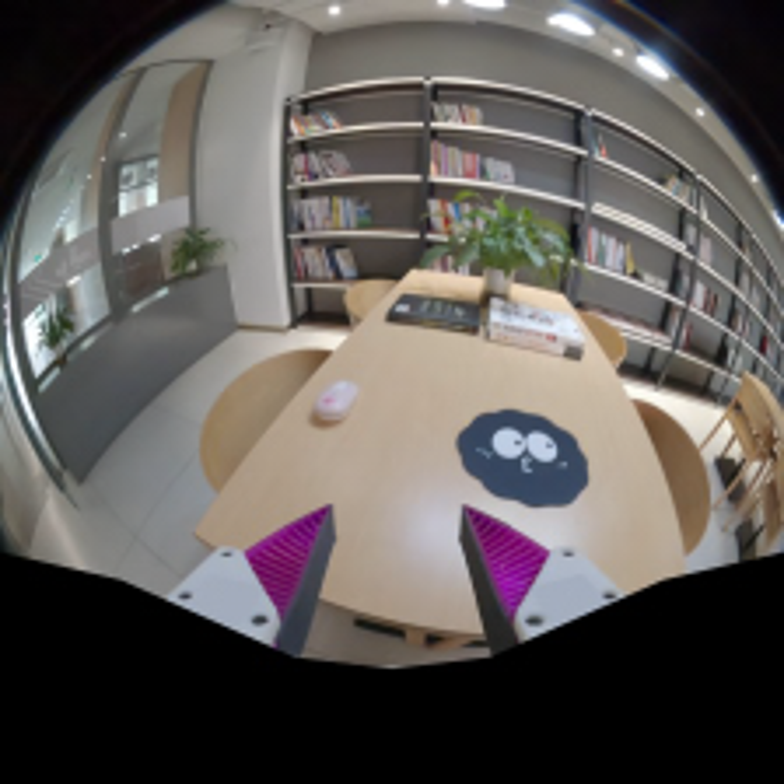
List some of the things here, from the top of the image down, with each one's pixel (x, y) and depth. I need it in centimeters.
green potted plant: [505, 239]; 73.0 cm
green potted plant: [194, 250]; 199.6 cm
white book: [344, 260]; 231.3 cm
wooden chair: [358, 299]; 117.2 cm
black book: [456, 316]; 78.7 cm
white book: [547, 330]; 69.7 cm
wooden chair: [610, 341]; 92.5 cm
wooden chair: [250, 404]; 64.5 cm
white computer mouse: [334, 404]; 49.3 cm
black cartoon mouse pad: [523, 456]; 42.8 cm

